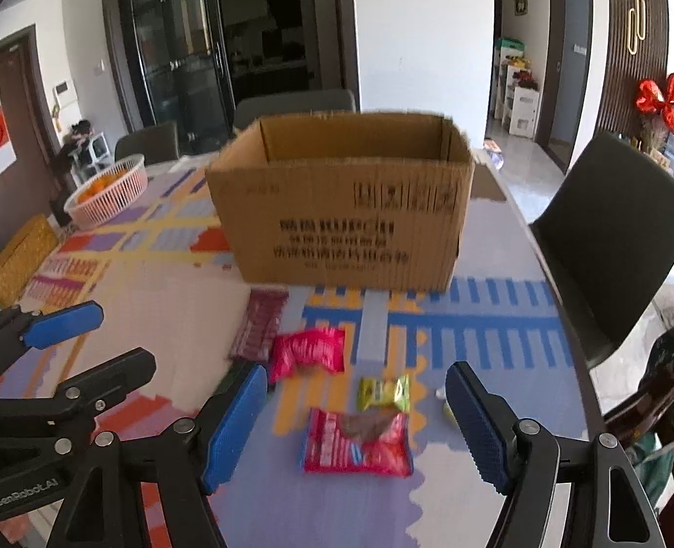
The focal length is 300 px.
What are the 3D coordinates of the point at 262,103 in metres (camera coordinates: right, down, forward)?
(-0.222, -0.495, 0.763)

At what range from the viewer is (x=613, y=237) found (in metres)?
0.447

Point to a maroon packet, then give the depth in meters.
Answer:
(260, 323), 0.298 meters

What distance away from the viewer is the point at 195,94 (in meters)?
1.466

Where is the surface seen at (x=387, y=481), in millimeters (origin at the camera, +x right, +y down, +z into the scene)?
(36, 155, 185)

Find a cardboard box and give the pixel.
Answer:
(347,210)

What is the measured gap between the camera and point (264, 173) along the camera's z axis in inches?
9.33

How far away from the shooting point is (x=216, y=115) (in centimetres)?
154.8

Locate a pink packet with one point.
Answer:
(309, 350)

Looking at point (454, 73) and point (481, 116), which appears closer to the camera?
point (454, 73)

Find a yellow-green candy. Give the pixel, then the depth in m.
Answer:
(385, 392), 0.226 m

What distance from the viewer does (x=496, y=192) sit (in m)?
0.460

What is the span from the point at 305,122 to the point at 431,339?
0.943 ft

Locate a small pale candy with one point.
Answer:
(447, 406)

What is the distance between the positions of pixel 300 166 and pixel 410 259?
132 millimetres

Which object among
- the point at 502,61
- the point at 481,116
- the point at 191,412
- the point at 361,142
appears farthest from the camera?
the point at 502,61

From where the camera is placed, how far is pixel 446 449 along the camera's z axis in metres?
0.196

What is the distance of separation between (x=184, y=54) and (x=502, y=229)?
1.906 metres

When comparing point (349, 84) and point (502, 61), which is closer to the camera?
point (349, 84)

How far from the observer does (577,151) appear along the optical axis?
1.798 meters

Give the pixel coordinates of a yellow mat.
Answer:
[19, 259]

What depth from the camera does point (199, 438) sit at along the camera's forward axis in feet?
0.226

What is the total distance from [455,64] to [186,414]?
1477mm
